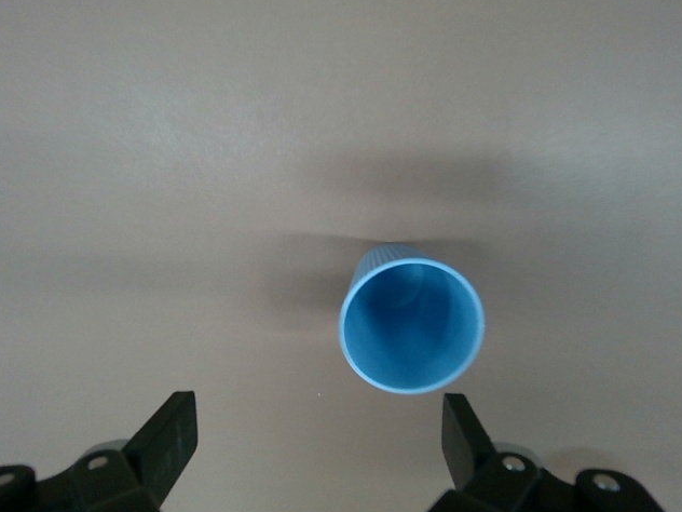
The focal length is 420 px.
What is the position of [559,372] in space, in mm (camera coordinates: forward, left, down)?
(352, -187, 99)

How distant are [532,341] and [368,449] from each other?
170mm

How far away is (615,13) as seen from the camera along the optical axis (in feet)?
0.940

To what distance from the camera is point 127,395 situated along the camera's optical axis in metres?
0.351

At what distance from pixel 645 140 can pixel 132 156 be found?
380 mm

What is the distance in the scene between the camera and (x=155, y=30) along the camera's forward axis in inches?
11.26

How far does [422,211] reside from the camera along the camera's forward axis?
0.318 m

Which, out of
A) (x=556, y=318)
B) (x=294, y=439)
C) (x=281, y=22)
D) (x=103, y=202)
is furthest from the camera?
(x=294, y=439)

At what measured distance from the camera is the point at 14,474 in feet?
0.324

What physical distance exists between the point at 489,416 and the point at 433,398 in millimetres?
54

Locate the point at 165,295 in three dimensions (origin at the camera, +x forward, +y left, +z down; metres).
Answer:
(0.331, 0.139, 0.031)

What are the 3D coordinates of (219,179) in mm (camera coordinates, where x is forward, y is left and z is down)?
(310, 90, -56)

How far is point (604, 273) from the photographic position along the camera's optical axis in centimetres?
33.2

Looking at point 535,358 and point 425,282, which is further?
point 535,358

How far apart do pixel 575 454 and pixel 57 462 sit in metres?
0.462

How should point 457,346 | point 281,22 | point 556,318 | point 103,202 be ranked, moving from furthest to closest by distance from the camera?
point 556,318, point 103,202, point 281,22, point 457,346

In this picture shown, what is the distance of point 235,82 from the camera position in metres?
0.295

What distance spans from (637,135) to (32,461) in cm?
56.2

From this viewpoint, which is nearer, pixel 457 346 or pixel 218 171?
pixel 457 346

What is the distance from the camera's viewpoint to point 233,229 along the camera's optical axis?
12.58 inches

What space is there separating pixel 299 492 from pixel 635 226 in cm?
36.3

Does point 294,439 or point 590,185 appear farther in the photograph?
point 294,439

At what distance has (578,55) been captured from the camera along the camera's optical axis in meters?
0.293
